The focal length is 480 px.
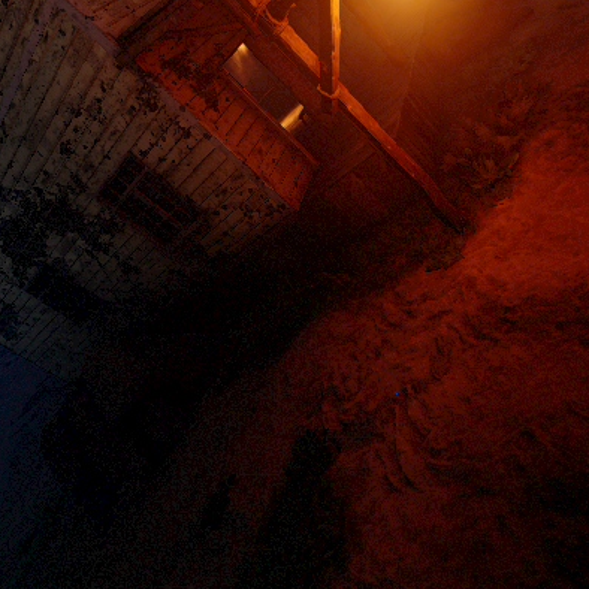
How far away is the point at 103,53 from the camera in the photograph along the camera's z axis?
21.2 feet

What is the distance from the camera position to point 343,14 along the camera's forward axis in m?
11.8

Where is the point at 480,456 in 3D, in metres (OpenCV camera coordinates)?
(1.38, 1.19, 3.41)

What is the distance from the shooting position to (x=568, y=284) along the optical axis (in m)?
3.72

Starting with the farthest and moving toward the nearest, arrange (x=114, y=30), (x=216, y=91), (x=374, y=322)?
1. (x=216, y=91)
2. (x=114, y=30)
3. (x=374, y=322)

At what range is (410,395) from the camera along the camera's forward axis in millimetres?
4362

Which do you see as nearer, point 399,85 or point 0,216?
point 399,85

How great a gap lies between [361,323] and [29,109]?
592cm

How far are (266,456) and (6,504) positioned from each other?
42.1 ft

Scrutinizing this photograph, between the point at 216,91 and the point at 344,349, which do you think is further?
the point at 216,91

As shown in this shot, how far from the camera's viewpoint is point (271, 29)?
4.39 m

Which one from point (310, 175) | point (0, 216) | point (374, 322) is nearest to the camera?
point (374, 322)

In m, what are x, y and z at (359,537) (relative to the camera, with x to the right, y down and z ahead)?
(0.54, 1.94, 3.82)

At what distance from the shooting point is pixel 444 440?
148 inches

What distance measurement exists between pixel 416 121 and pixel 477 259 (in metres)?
3.20

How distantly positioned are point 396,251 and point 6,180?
22.7 feet

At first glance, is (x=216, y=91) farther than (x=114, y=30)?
Yes

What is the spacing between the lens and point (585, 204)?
413cm

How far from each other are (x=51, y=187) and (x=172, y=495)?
18.0ft

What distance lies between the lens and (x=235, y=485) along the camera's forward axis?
587cm

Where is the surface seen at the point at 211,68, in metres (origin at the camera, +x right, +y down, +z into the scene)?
(-1.23, -3.47, 7.41)

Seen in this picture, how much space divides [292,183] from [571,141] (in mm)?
4098

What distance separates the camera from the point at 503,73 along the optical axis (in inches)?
277
